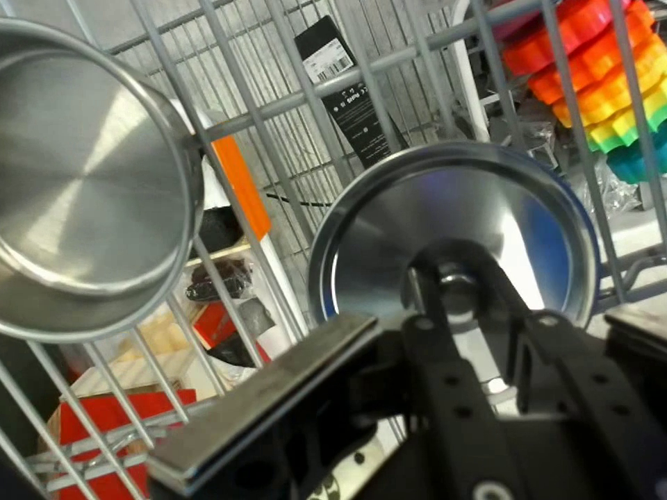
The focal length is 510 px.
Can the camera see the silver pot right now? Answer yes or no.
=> yes
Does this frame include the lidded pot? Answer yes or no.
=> no
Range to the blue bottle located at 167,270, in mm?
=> No blue bottle in view, so I can't say.
